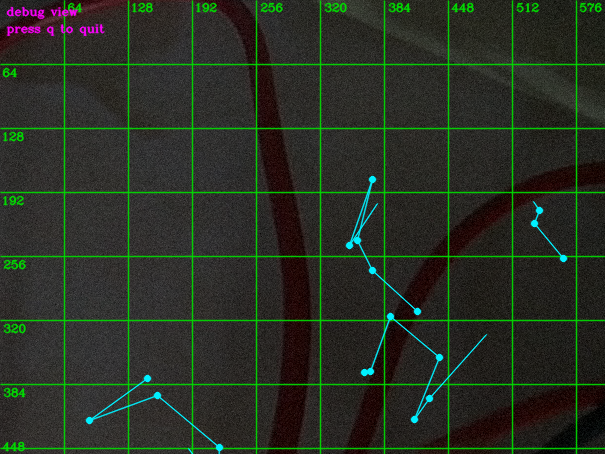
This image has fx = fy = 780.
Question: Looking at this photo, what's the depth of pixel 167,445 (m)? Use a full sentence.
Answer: Pixel 167,445 appears at a camera distance of 0.133 m.

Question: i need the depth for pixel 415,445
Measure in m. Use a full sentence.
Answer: Pixel 415,445 lies at roughly 0.129 m from the camera.

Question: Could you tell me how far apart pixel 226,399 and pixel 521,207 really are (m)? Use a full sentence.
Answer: The distance of pixel 226,399 from pixel 521,207 is about 0.058 m.

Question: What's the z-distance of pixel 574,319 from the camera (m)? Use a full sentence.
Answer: The distance from the camera to pixel 574,319 is 0.126 m.

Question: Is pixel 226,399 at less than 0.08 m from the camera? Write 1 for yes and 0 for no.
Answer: 0

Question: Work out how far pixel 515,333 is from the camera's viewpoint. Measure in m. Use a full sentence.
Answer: From where the picture was taken, pixel 515,333 is about 0.127 m away.

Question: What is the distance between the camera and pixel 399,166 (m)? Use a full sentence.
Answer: The z-distance from the camera to pixel 399,166 is 0.129 m.

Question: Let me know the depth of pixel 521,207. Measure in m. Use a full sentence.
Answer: Looking through the camera, pixel 521,207 is about 0.127 m away.

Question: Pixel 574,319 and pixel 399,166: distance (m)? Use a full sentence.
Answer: The Euclidean distance from pixel 574,319 to pixel 399,166 measures 0.037 m.

